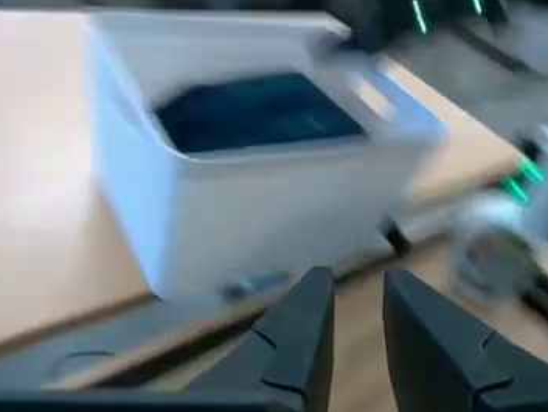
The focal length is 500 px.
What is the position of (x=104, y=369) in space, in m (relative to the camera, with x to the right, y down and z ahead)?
(-0.160, 0.156, 0.493)

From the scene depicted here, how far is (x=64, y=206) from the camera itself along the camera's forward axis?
65.8cm

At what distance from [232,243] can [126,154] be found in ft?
0.469

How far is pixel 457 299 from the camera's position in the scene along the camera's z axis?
70.3 centimetres

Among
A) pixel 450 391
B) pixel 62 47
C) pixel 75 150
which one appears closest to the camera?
pixel 450 391

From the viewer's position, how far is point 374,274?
70.0 centimetres

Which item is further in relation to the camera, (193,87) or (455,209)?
(455,209)

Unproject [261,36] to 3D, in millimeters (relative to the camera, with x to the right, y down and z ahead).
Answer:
(-16, -237, 706)

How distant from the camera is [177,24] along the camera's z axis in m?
0.649

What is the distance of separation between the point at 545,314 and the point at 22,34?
3.333 ft

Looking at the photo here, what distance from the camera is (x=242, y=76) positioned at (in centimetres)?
72.6

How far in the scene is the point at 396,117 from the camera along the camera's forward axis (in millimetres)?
667

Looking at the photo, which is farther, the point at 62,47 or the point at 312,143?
the point at 62,47

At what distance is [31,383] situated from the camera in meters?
0.488

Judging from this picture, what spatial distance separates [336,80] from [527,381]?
71.4 centimetres

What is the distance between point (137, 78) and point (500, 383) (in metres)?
0.666

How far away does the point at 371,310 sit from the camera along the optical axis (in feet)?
2.123

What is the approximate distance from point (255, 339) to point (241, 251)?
486mm

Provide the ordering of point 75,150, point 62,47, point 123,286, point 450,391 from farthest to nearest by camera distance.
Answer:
point 62,47 → point 75,150 → point 123,286 → point 450,391

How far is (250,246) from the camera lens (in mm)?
558

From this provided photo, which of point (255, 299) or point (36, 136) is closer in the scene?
point (255, 299)

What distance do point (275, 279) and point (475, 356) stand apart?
1.865 feet

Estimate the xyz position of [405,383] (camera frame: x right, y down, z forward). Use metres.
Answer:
(0.023, 0.030, 0.085)
